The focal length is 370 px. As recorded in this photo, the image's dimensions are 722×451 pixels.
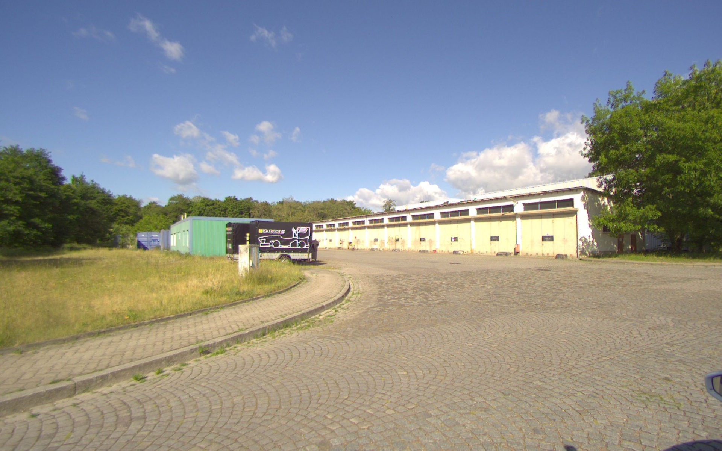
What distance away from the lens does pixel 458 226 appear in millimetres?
42902

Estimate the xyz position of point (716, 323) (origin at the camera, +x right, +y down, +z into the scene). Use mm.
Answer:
(6152, 1598, 6456)

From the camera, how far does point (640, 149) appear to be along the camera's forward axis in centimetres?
3038

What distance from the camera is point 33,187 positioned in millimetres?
37418

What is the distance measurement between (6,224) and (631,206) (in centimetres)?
5320

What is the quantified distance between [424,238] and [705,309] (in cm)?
4054

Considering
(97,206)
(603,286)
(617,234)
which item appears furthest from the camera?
(97,206)

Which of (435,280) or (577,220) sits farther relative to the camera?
(577,220)

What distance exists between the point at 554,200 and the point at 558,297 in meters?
26.3

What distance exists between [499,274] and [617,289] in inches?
185

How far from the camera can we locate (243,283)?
9.58 metres

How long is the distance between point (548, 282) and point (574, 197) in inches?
874

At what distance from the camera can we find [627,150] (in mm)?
25933

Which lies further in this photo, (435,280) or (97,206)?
(97,206)

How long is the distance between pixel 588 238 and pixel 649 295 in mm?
24314

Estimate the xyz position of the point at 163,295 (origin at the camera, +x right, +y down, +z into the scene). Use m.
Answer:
(-4.07, 1.32, 7.54)

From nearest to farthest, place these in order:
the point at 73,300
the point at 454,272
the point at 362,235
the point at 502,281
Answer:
the point at 73,300
the point at 502,281
the point at 454,272
the point at 362,235

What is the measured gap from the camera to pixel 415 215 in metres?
52.3

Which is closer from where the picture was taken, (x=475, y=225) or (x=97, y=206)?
(x=475, y=225)

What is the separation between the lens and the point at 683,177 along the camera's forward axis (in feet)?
76.5

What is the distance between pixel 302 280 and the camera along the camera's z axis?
466 inches

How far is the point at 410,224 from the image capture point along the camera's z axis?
2008 inches

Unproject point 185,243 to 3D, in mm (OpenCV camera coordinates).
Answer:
(-12696, 1053, 26418)
